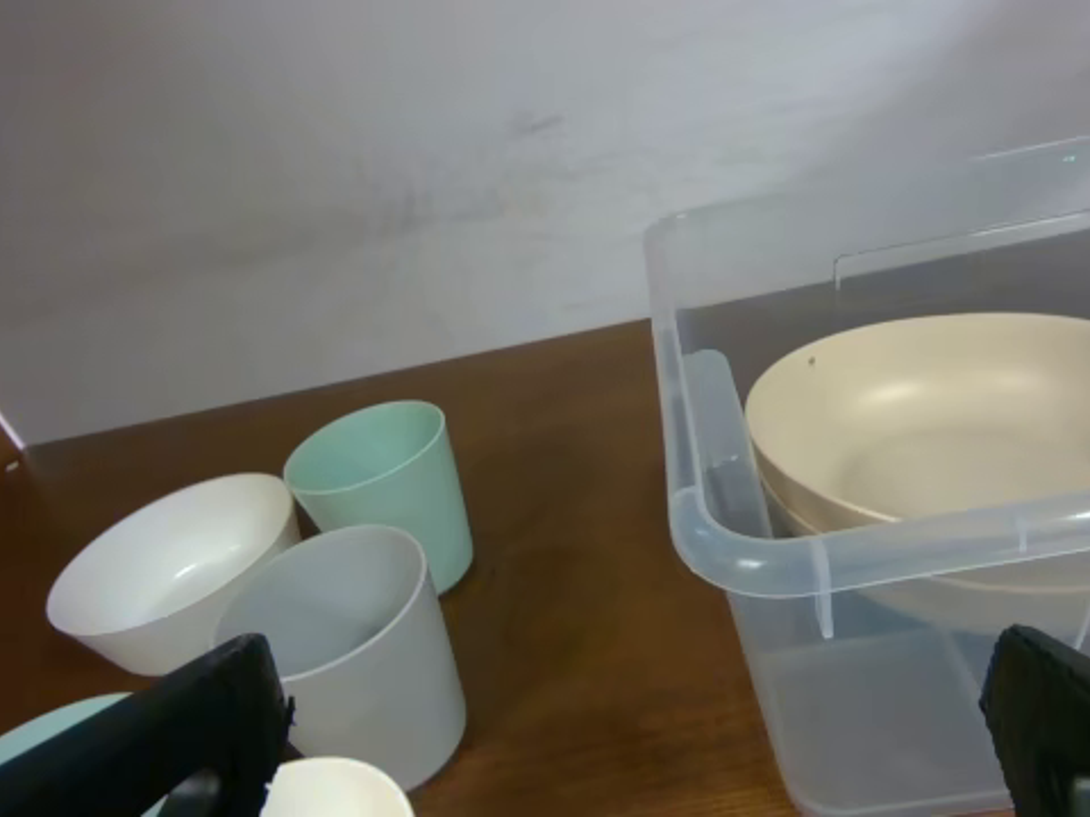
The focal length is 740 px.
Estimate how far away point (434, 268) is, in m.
0.59
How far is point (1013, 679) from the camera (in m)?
0.09
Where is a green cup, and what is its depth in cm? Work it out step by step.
Location: (405, 486)
Edge pixels: (315, 520), (459, 487)
Size in pixels = √((459 − 315)² + (520 − 487)²) = 148 px
Physical size ≈ 6.6 cm
Distance from the camera = focal length × physical size ÷ size in pixels = 740 × 6.6 ÷ 148 = 33.0 cm
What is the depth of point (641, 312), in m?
0.62
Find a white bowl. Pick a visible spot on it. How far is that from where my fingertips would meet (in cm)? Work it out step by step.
Where the fingertips would meet: pixel (636, 671), depth ≈ 9.5 cm
White bowl: pixel (144, 591), depth ≈ 39.7 cm
Forward = object depth − fingertip depth = 39.7 − 9.5 = 30.2 cm
Right of the fingertips ≈ -27.1 cm
Down from the fingertips ≈ 6.5 cm
Distance = √(forward² + right² + down²) = √(30.2² + (-27.1)² + 6.5²) = 41.1 cm
